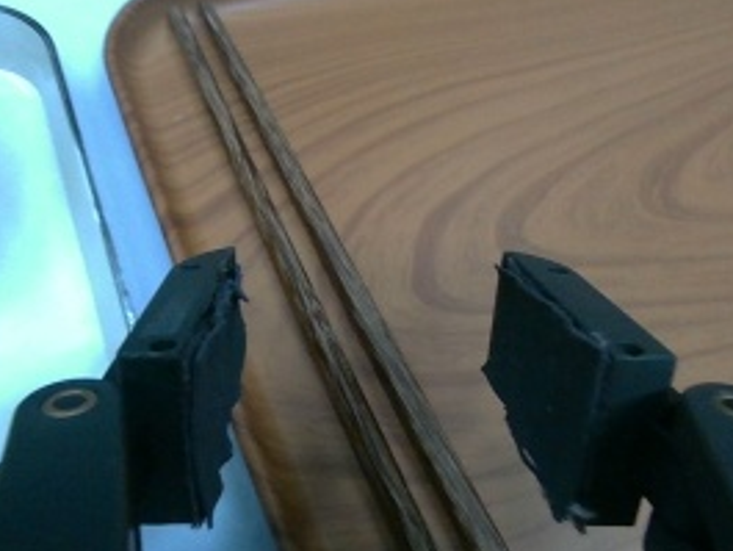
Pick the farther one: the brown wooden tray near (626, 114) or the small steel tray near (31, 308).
brown wooden tray
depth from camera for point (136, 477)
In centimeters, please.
7.2
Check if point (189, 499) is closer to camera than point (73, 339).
Yes
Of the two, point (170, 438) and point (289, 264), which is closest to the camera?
point (170, 438)
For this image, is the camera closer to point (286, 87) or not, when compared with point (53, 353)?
No
